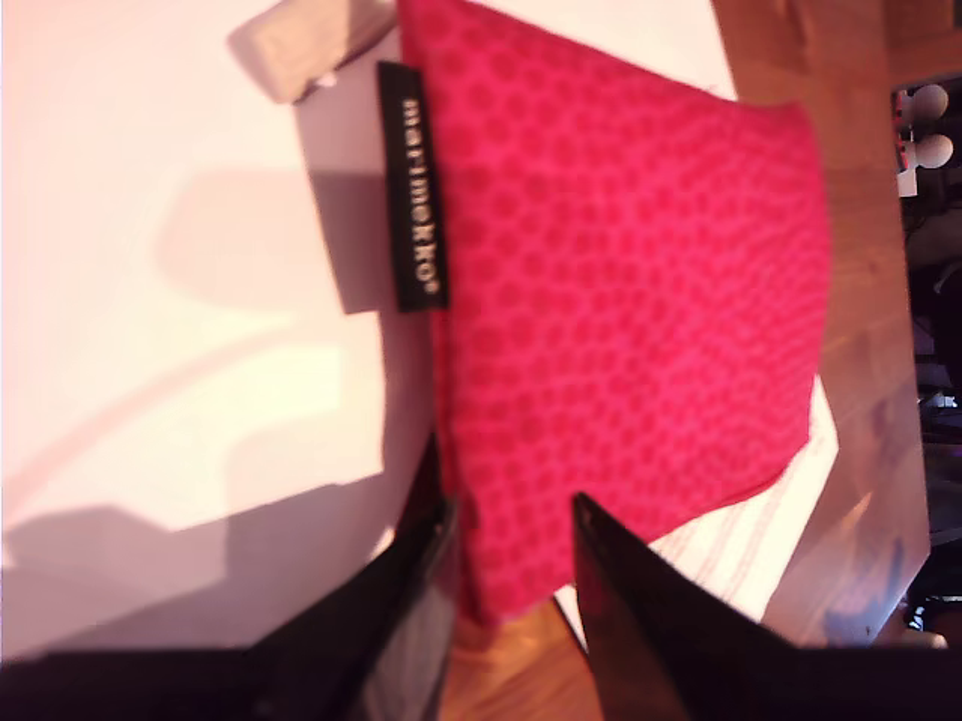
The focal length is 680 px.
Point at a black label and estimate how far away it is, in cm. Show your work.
Pixel: (414, 190)
Endpoints: (404, 64), (423, 312)
Size in the image = sqrt((423 - 404)^2 + (312 - 64)^2) = 249 px
Real size: about 4.9 cm
Depth = focal length * real size / size in the image = 680 * 4.9 / 249 = 13.4 cm
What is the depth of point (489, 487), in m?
0.149
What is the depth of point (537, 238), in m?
0.150
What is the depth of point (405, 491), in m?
0.162
